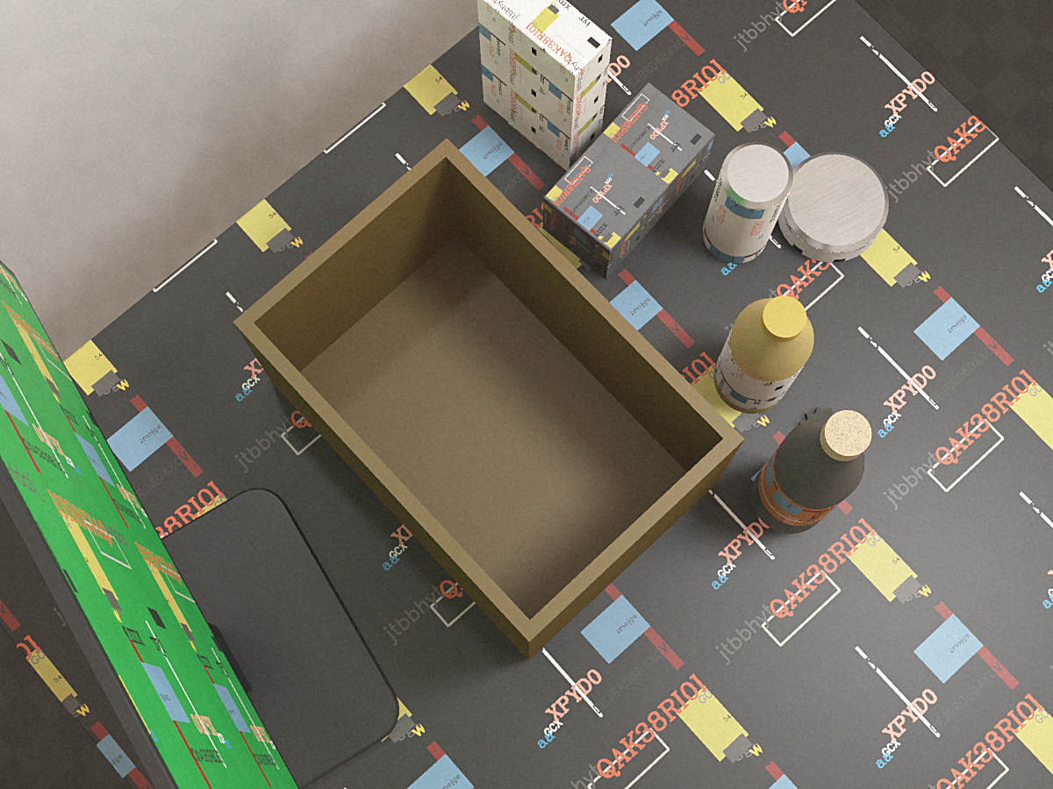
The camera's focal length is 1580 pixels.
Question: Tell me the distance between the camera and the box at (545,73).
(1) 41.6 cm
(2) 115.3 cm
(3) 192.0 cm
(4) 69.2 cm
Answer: (2) 115.3 cm

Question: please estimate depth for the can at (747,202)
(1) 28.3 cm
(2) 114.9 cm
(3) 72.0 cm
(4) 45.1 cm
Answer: (2) 114.9 cm

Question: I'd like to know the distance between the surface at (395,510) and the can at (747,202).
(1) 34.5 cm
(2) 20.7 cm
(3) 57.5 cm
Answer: (1) 34.5 cm

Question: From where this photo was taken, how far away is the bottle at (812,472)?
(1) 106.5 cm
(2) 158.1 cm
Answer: (1) 106.5 cm

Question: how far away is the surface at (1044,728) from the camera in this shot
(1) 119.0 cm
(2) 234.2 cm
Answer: (1) 119.0 cm

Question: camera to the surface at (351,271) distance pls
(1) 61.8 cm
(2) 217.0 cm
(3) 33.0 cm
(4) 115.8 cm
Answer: (4) 115.8 cm

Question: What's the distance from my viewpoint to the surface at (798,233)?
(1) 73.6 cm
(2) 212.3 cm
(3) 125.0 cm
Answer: (3) 125.0 cm

